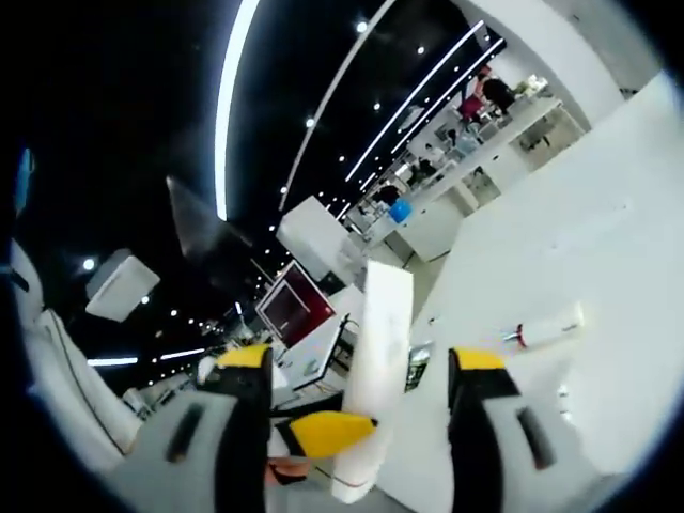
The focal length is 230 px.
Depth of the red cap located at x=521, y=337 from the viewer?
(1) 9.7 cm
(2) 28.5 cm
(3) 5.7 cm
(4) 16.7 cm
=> 2
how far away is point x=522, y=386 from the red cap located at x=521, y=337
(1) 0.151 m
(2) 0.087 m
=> 2
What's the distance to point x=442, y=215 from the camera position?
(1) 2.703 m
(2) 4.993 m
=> 1
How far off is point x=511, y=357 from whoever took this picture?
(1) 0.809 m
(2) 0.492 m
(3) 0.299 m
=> 3
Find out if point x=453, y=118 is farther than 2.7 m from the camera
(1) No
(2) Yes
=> 2
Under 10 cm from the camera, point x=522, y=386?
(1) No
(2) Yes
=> 1
